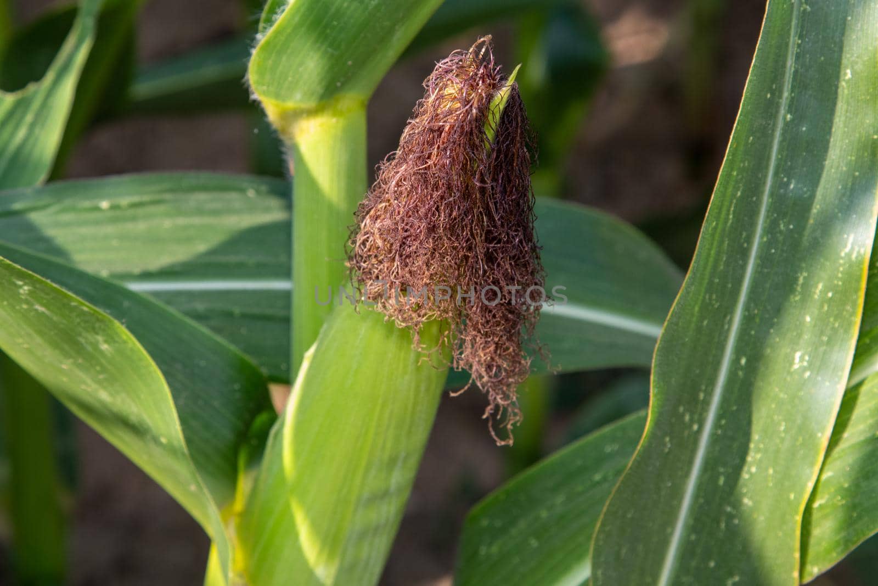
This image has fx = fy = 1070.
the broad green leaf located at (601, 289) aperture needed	65 mm
